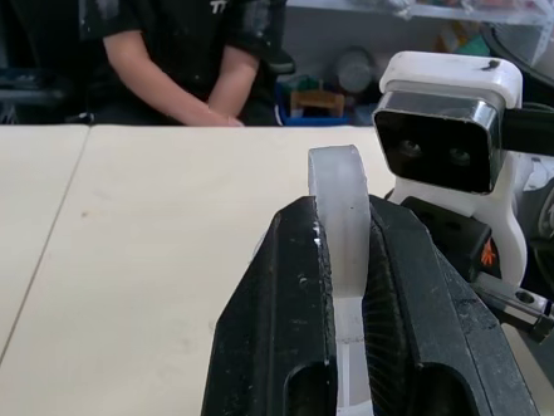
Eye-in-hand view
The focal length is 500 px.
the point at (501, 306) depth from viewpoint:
213 mm
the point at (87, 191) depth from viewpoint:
508 mm
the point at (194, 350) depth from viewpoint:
363 mm
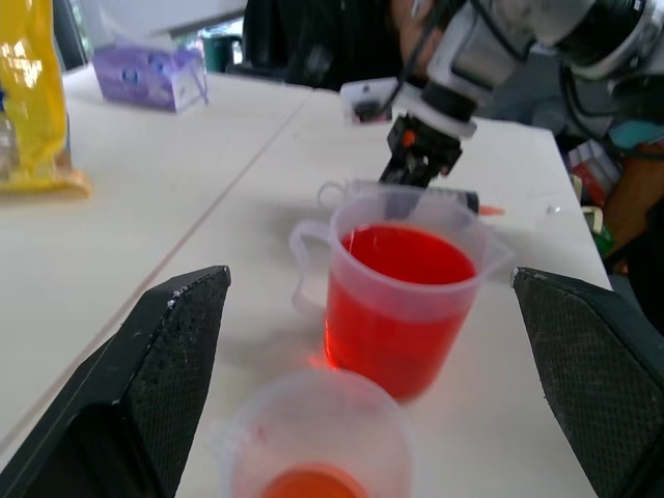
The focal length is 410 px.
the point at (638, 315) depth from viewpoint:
70 mm
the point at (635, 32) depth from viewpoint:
280 mm
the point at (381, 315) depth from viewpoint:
221 mm
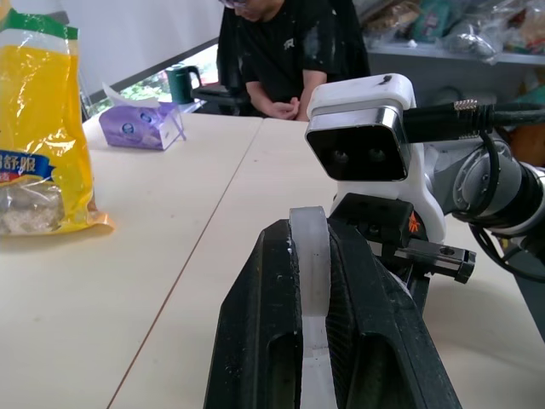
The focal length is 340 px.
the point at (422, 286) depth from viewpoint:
163 mm
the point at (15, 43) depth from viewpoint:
364 mm
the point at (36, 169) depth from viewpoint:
394 mm
